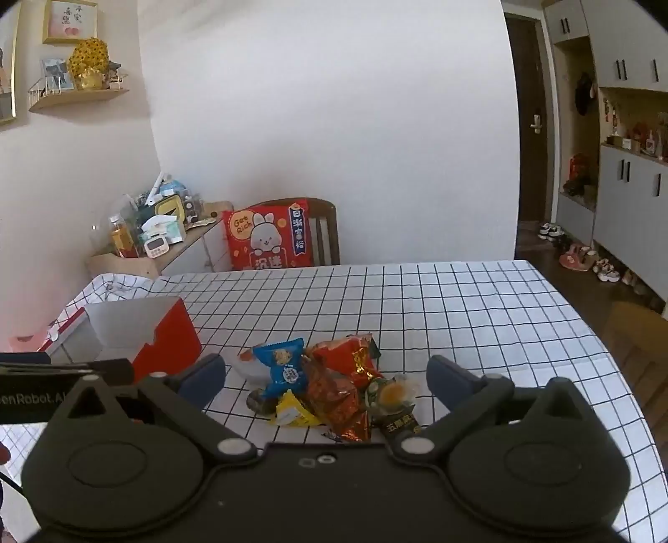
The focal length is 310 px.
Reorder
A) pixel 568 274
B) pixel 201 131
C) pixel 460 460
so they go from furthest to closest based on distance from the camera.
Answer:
pixel 568 274 → pixel 201 131 → pixel 460 460

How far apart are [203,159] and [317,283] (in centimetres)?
94.5

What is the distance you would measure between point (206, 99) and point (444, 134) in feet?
3.268

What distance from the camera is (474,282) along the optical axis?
1.883 feet

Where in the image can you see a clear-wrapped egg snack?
(395,393)

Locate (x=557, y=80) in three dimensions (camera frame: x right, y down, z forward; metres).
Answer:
(2.058, -1.835, 1.739)

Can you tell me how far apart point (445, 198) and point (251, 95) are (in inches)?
35.52

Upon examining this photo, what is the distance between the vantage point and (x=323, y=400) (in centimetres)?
30.5

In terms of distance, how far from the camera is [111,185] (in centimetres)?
93.9

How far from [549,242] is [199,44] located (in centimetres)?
288.9

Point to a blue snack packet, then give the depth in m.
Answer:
(283,366), 0.362 m

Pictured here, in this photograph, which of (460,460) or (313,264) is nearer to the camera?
(460,460)

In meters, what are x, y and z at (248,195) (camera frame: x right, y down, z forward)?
(-0.350, -0.387, 1.284)

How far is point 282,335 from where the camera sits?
1.704 ft

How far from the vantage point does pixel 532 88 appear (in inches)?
78.87

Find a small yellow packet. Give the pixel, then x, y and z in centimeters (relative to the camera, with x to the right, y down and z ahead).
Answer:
[292,412], at (-4.2, 14.7, 33.7)

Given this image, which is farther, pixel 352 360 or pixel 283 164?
pixel 283 164

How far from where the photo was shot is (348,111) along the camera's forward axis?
1067 mm

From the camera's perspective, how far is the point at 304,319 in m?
0.550

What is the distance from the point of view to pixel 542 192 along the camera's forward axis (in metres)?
2.447
